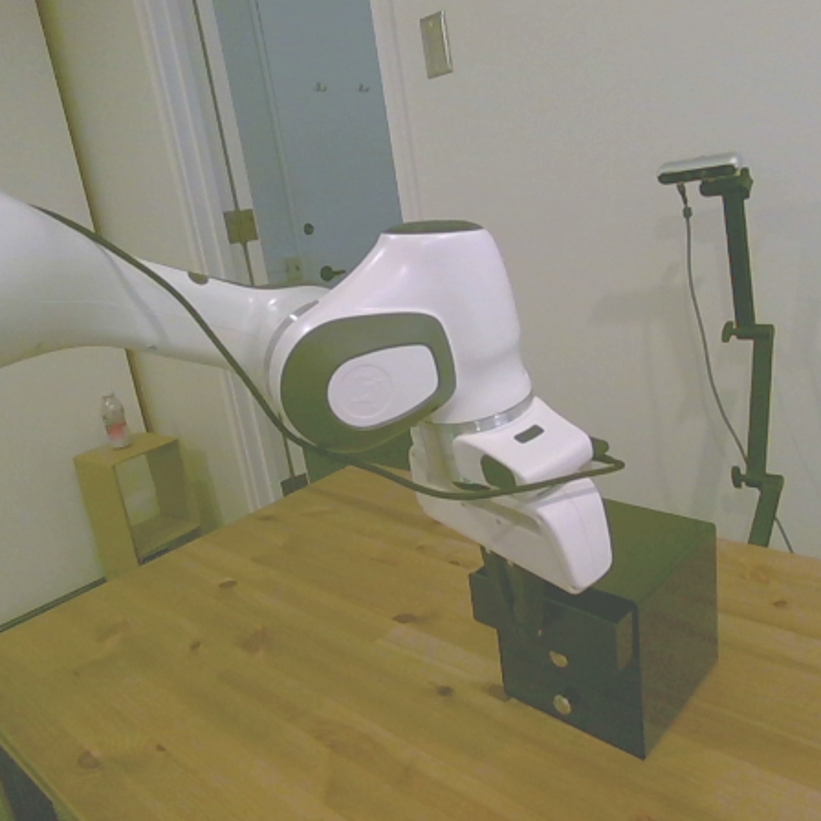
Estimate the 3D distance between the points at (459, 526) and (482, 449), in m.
0.128
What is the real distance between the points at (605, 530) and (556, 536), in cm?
4.0
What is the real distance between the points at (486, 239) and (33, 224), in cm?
25.8
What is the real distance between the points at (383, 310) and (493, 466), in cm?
12.6
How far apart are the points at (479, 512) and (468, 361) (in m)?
0.136
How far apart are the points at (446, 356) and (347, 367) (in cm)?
6.5
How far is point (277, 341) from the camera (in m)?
0.455
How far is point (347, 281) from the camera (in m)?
0.463
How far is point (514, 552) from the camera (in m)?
0.531
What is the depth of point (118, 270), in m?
0.458
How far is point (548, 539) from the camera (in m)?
0.487
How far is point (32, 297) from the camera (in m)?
0.372
